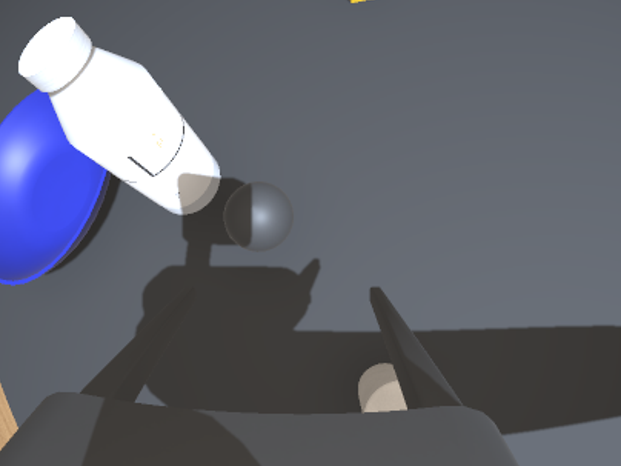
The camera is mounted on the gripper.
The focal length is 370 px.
Need depth of the point at (509, 26) from the camera. A rough figure will do.
=> 0.27 m.
Say the depth of the bottle at (120, 117). A rough figure will do.
=> 0.14 m.
Compute the depth of the bowl at (31, 194) in camera coordinates. A rough figure will do.
=> 0.27 m.
